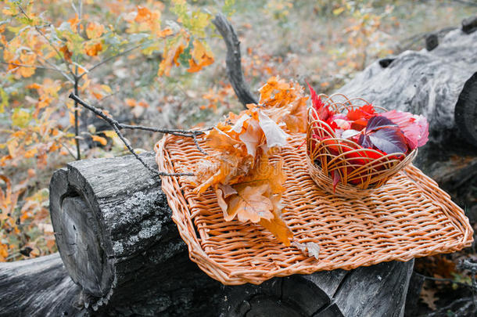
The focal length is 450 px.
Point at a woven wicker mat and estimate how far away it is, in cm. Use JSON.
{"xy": [310, 219], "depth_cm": 66.9}
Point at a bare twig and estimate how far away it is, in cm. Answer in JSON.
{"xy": [127, 145], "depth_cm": 67.7}
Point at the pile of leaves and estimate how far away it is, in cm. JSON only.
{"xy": [252, 158], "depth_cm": 66.2}
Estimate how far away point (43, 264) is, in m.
0.895
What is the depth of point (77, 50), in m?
0.911
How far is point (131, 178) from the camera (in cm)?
71.9
